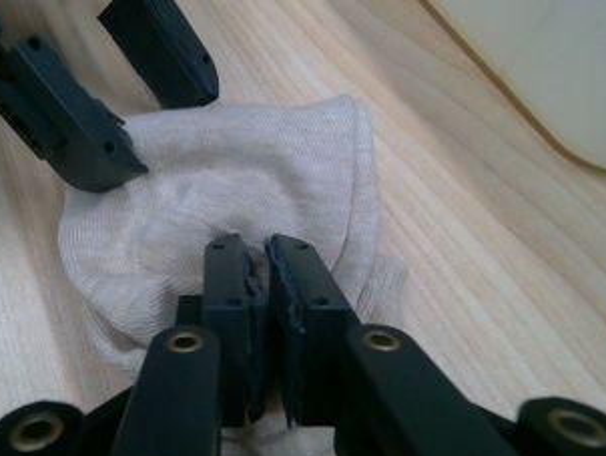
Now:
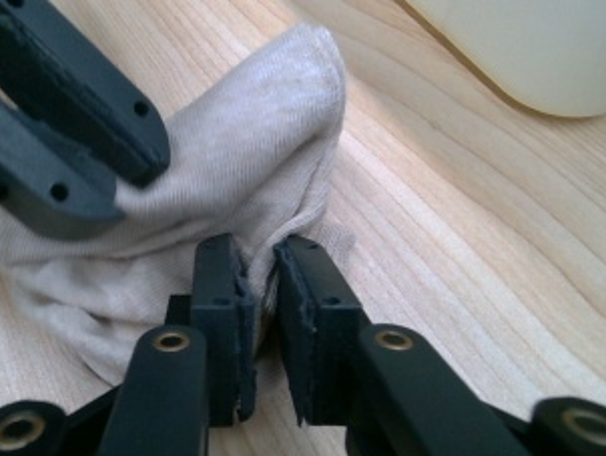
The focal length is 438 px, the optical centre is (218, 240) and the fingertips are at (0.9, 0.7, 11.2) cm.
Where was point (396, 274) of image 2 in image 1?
[449, 306]
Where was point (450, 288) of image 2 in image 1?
[499, 324]
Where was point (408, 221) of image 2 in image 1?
[461, 257]
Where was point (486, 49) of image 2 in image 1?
[543, 98]
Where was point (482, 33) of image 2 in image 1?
[541, 82]
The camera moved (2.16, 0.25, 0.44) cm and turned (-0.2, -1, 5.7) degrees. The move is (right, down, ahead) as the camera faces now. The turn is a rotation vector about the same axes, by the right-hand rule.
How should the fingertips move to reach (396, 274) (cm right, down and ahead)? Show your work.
Match in image 1: (449, 306)
Lens distortion: small
Corrected for the turn = (449, 306) rotated by (0.2, 1, -5.7) degrees = (464, 281)
Shift in x = 464 − 396 = 68 px
Pixels from centre = 464 − 218 = 246 px
Depth = (focal length × move right − pixels from centre × move ahead) / shift = (438 × 2.16 − 246 × 0.44) / 68 = (946.08 − 108.24) / 68 = 837.84 / 68 = 12.3 cm
Right of the camera = (x − centre x) × depth / focal length = (396 − 218) × 12.3 / 438 = 5.0 cm
Down from the camera = (y − centre y) × depth / focal length = (274 − 240) × 12.3 / 438 = 1.0 cm
Offset = (right, down, depth) − fingertips = (5.0, 1.0, 12.3) − (0.9, 0.7, 11.2) = (4.1, 0.3, 1.1) cm
Is that point where the fingertips would close? maybe
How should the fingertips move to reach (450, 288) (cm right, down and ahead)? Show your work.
Match in image 1: (499, 324)
Lens distortion: small
Corrected for the turn = (499, 324) rotated by (0.2, 1, -5.7) degrees = (517, 294)
Shift in x = 517 − 450 = 67 px
Pixels from centre = 517 − 218 = 299 px
Depth = (focal length × move right − pixels from centre × move ahead) / shift = (438 × 2.16 − 299 × 0.44) / 67 = (946.08 − 131.56) / 67 = 814.52 / 67 = 12.2 cm
Right of the camera = (x − centre x) × depth / focal length = (450 − 218) × 12.2 / 438 = 6.5 cm
Down from the camera = (y − centre y) × depth / focal length = (288 − 240) × 12.2 / 438 = 1.3 cm
Offset = (right, down, depth) − fingertips = (6.5, 1.3, 12.2) − (0.9, 0.7, 11.2) = (5.6, 0.6, 1.0) cm
Is that point where the fingertips would close? no
